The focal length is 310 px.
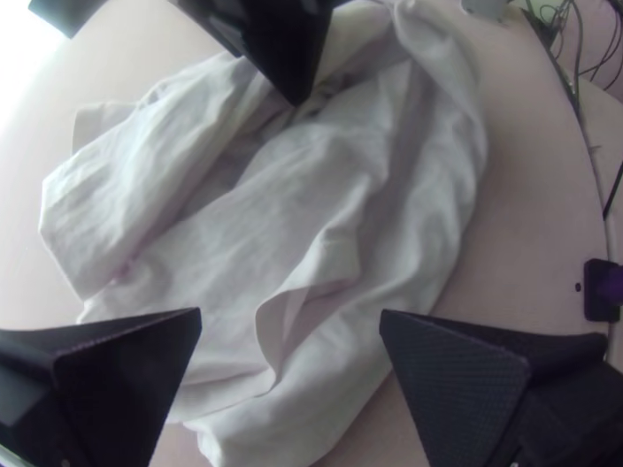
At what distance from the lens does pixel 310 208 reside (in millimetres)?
149

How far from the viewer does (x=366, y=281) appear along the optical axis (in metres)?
0.146

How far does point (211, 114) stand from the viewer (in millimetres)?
139

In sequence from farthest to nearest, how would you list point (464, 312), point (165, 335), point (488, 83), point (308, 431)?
1. point (488, 83)
2. point (464, 312)
3. point (308, 431)
4. point (165, 335)

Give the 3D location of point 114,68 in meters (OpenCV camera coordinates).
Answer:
(-0.216, -0.188, 0.253)

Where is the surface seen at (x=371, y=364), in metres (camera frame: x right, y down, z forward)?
(0.030, 0.064, 0.139)

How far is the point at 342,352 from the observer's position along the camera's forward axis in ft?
0.443

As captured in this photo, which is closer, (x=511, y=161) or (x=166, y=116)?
(x=166, y=116)

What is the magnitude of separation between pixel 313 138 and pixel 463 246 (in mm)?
109

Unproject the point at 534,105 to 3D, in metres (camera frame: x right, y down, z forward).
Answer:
(0.203, -0.115, 0.202)

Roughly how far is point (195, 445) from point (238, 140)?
7.21 inches

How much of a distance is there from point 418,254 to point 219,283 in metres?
0.100

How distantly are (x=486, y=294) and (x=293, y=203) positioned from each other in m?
0.127

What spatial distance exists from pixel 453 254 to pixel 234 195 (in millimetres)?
123

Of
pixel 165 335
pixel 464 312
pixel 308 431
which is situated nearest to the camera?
pixel 165 335

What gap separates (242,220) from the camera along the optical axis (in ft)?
0.480

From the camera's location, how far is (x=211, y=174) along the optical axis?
0.154m

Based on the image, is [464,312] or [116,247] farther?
[464,312]

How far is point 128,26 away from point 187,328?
416mm

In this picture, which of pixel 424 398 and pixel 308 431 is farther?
pixel 308 431

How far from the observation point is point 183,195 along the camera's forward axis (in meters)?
0.145

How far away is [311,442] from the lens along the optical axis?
12.8cm

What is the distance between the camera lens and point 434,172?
16.6 cm
